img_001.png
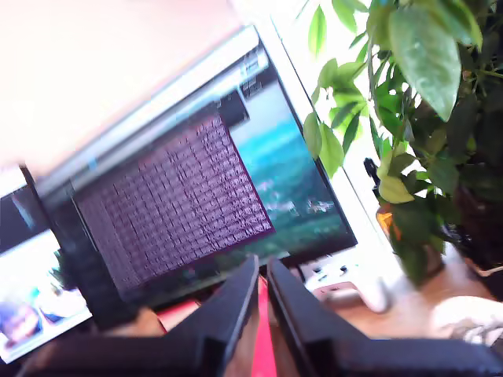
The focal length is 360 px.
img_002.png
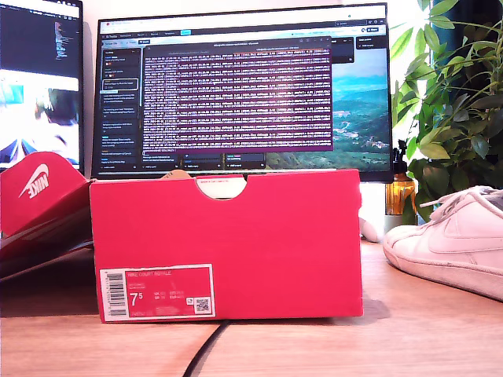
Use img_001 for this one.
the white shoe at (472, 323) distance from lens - 27cm
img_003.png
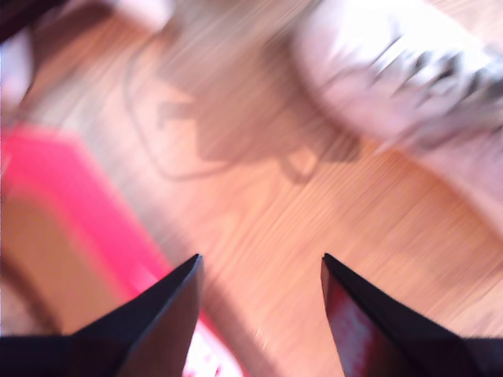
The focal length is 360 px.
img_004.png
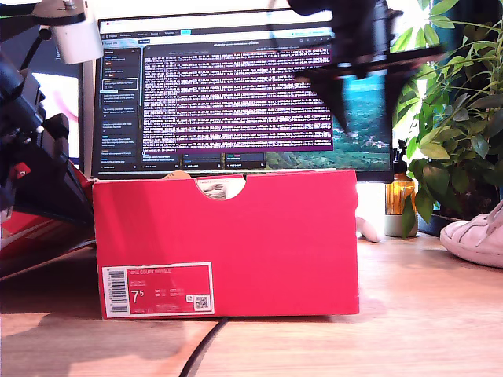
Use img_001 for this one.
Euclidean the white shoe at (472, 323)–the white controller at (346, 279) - 28cm
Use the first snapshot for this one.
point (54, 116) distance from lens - 71cm
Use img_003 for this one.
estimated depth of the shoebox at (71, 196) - 29cm
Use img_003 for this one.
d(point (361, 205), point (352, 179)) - 2cm
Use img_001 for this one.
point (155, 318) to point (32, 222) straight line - 41cm
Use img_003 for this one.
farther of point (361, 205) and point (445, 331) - point (361, 205)
